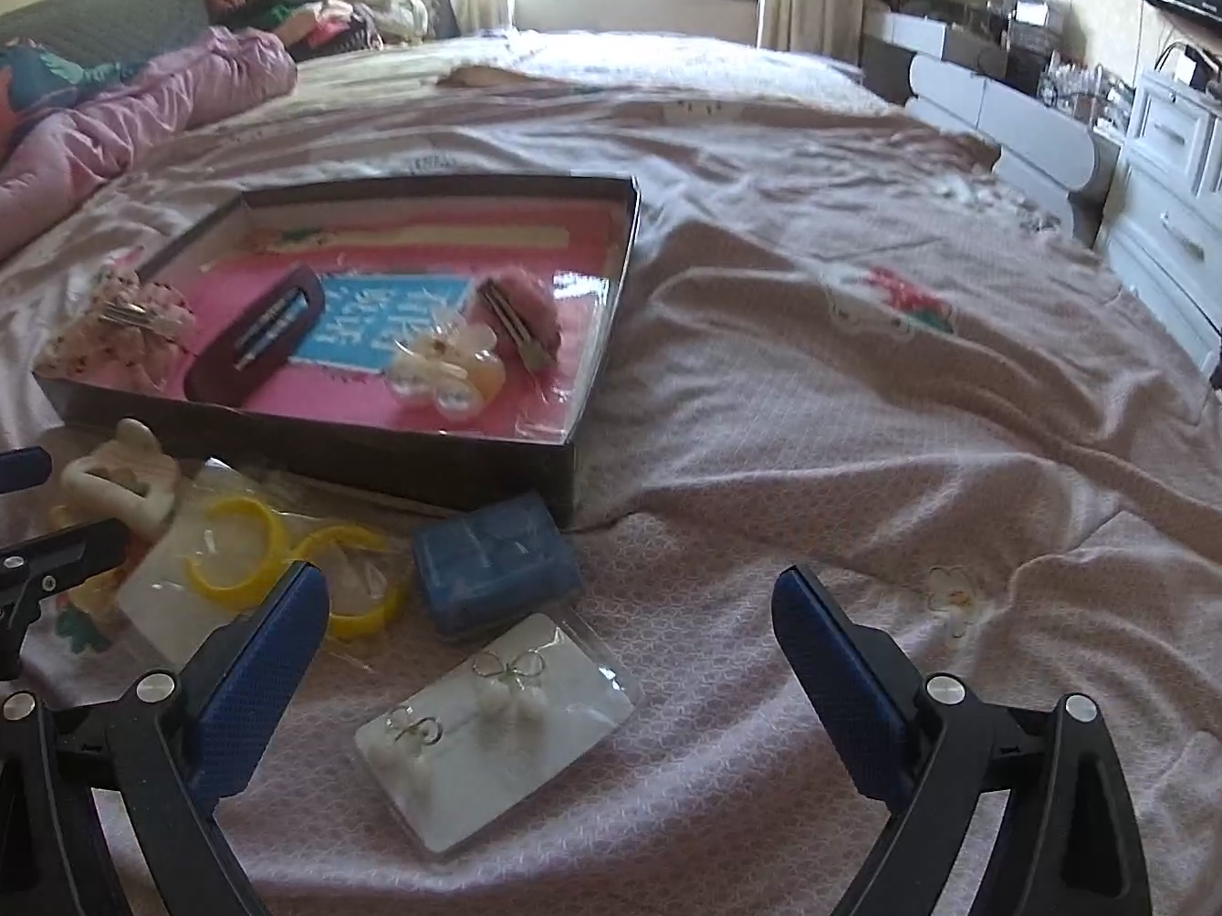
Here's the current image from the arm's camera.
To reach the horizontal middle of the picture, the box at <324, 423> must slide right.
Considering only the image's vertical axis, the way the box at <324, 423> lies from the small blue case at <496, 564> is up.
